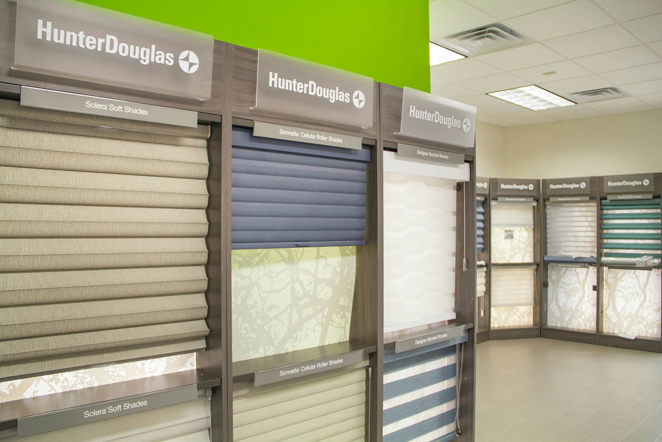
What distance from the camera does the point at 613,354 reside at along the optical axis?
6.62m

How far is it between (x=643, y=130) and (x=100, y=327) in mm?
8948

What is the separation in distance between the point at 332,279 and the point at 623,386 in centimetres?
447

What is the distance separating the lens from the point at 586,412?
450cm

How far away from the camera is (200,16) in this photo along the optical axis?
2.12 meters

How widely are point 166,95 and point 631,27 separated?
15.6 feet

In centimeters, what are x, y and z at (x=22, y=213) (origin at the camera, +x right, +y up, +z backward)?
(-104, 3, -159)

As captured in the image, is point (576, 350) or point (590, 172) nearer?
point (576, 350)

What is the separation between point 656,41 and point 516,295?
4.07 m

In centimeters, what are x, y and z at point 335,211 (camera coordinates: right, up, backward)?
(2, 5, -241)

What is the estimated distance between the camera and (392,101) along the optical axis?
8.52ft

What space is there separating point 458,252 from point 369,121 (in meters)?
1.26

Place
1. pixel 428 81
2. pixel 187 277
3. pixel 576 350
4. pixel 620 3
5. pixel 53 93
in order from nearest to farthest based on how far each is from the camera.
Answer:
pixel 53 93
pixel 187 277
pixel 428 81
pixel 620 3
pixel 576 350

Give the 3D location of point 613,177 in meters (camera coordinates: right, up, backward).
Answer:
(4.20, 0.64, -7.02)

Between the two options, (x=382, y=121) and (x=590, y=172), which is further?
(x=590, y=172)

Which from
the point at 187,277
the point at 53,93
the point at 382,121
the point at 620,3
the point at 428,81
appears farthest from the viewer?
the point at 620,3

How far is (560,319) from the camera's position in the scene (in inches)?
301

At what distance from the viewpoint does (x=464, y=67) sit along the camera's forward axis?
19.0ft

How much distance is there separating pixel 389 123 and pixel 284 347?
4.30 feet

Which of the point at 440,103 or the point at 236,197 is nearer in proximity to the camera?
the point at 236,197

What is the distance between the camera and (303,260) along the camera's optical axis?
2.45 m

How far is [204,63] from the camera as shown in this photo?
181 cm

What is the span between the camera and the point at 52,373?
1646mm
